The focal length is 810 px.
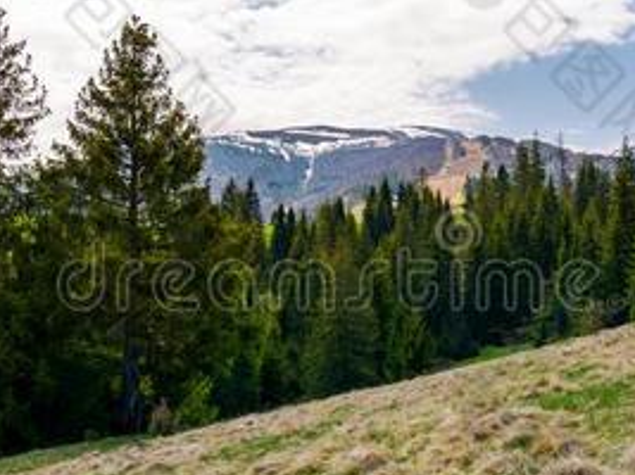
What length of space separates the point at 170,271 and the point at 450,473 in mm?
21432

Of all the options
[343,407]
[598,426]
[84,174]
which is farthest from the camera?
[84,174]

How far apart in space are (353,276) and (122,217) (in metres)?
43.4

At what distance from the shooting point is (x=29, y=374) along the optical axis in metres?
32.6

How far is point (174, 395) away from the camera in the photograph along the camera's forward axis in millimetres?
37641

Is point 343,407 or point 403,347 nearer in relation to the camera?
point 343,407

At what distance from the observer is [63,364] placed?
1317 inches

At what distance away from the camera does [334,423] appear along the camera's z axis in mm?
18735

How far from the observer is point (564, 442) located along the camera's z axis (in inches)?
447

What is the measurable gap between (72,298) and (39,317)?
5.35 ft

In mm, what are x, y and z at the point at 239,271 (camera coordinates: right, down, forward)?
(-3223, 1443, 33449)

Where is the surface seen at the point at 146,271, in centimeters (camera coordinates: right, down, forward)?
(-648, 133, 3089)

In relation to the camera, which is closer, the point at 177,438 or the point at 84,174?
the point at 177,438

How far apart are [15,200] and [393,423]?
21814 millimetres

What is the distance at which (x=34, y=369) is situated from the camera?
32378 millimetres

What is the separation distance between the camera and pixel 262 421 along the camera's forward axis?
74.6 feet

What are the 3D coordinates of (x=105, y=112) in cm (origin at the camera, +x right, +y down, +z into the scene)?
(-809, -475, 3133)

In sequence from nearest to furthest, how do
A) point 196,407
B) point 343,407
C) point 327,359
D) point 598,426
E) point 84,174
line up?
point 598,426 < point 343,407 < point 84,174 < point 196,407 < point 327,359

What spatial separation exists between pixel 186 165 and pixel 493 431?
21.5m

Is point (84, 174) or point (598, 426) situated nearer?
point (598, 426)

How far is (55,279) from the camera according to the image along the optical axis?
32.8m

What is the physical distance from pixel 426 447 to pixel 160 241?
2031 cm

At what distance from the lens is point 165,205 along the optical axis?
3176 centimetres
